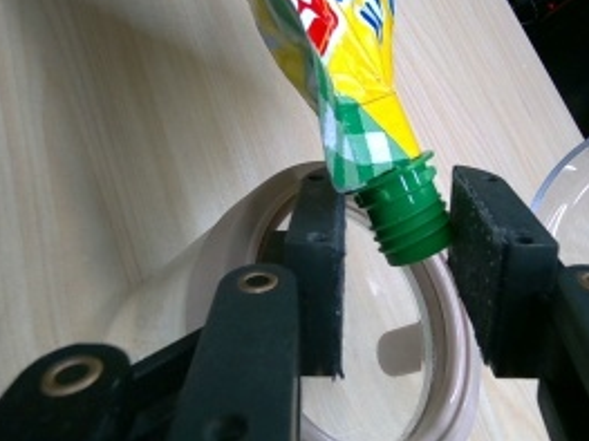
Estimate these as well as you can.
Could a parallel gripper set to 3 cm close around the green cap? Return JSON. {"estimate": true}
